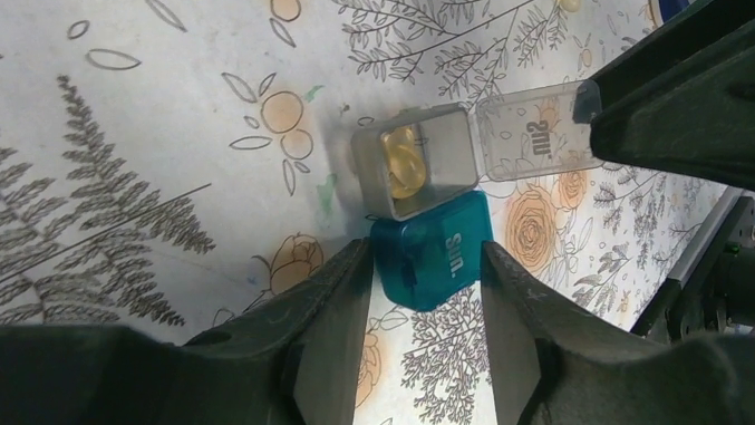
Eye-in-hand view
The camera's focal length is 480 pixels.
Q: Do I correct left or right to get aligned with the lid near column 534, row 142? Tell me briefly.
A: Right.
Q: Estimate how much forward motion is left before the fingertips draw level with the lid near column 534, row 142. Tell me briefly.
A: 2.9 centimetres or so.
